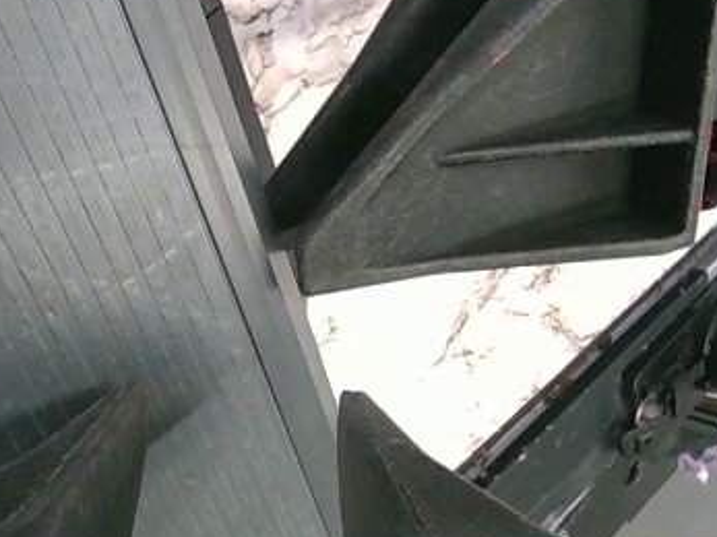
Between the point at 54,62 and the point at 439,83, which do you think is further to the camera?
the point at 439,83

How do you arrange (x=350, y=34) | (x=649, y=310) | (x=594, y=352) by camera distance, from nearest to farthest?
1. (x=350, y=34)
2. (x=594, y=352)
3. (x=649, y=310)

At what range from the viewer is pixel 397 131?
155 mm

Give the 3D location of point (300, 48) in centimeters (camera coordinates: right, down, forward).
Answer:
(-2.1, -7.7, 28.6)

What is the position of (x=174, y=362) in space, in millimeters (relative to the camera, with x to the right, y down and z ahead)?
(-35, 18, 151)

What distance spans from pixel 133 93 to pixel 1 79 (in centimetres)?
2.3

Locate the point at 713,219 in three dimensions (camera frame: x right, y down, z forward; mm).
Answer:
(227, -31, 549)

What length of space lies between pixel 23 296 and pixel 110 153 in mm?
28

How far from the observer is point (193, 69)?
143 millimetres

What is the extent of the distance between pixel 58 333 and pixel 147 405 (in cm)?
2.4

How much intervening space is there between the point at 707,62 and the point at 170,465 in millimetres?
126

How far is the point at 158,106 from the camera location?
5.47 inches

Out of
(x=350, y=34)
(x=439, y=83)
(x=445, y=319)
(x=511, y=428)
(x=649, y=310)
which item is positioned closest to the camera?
(x=439, y=83)

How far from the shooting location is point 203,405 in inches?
6.20

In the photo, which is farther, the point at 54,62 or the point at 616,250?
the point at 616,250

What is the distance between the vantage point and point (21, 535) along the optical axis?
0.077 meters

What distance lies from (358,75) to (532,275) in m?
0.256

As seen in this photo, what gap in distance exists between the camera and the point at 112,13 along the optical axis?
0.130 m

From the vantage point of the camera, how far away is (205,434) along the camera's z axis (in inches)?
6.27

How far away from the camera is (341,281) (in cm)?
16.1

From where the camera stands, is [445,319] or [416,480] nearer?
[416,480]

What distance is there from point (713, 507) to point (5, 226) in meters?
0.647

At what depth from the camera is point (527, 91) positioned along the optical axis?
0.530 feet
